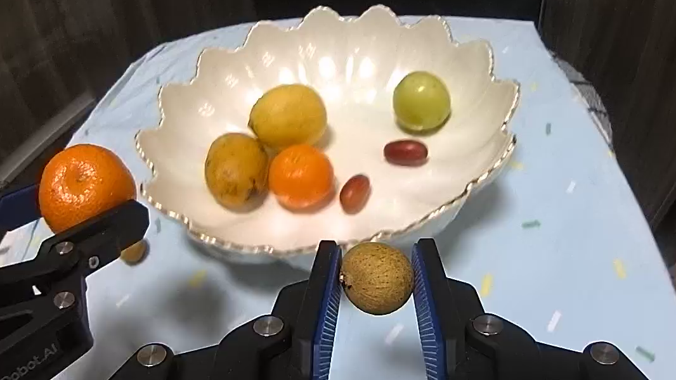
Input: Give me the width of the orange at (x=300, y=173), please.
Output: The orange at (x=300, y=173): about 4.3 cm.
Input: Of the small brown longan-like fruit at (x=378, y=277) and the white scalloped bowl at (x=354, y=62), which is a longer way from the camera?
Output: The white scalloped bowl is the more distant one.
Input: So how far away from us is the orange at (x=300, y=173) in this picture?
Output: Depth: 25.6 cm.
